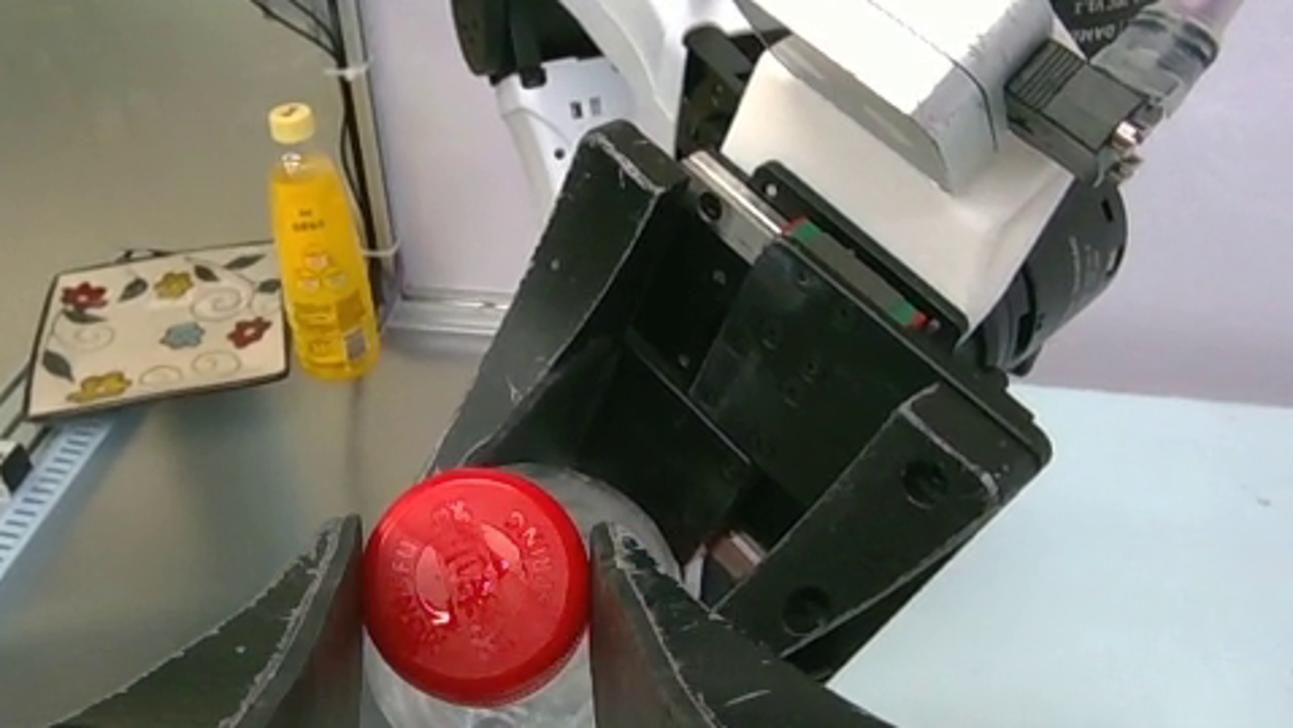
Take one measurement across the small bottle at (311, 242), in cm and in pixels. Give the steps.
True span ≈ 6.2 cm
Endpoints: (276, 250), (358, 233)
Apparent span = sqrt((358 - 276)^2 + (250 - 233)^2) = 84 px
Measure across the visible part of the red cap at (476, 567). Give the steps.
True span ≈ 3.0 cm
Endpoints: (476, 469), (476, 704)
Apparent span = 704 - 469 = 235 px
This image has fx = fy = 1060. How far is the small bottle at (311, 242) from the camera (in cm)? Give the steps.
Depth = focal length * true span / apparent span = 1060 * 6.2 / 84 = 78.2 cm
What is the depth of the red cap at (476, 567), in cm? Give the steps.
Depth = focal length * true span / apparent span = 1060 * 3.0 / 235 = 13.5 cm
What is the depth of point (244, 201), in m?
0.959
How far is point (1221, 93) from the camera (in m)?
0.678
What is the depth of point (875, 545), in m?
0.185
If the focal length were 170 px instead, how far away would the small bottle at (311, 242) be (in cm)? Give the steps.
Depth = focal length * true span / apparent span = 170 * 6.2 / 84 = 12.5 cm
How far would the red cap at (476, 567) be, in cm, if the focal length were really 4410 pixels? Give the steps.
Depth = focal length * true span / apparent span = 4410 * 3.0 / 235 = 56.3 cm
